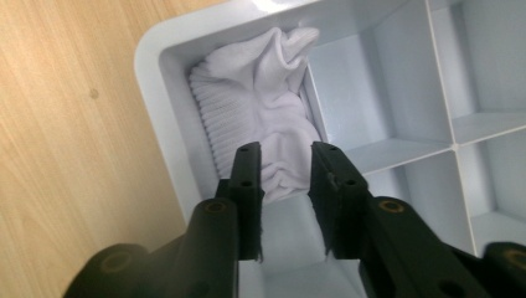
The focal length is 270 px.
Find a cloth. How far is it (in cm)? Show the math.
Location: (261, 106)
Opposite edges: (201, 116), (307, 115)
Span in the image = √((307 - 201)² + (116 - 115)²) = 106 px
Actual span ≈ 5.4 cm
Distance from the camera = focal length × actual span / span in the image = 270 × 5.4 / 106 = 13.8 cm
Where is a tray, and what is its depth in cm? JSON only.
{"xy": [154, 93], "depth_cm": 9.7}
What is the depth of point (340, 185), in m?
0.07
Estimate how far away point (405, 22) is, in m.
0.14
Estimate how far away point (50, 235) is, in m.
0.19
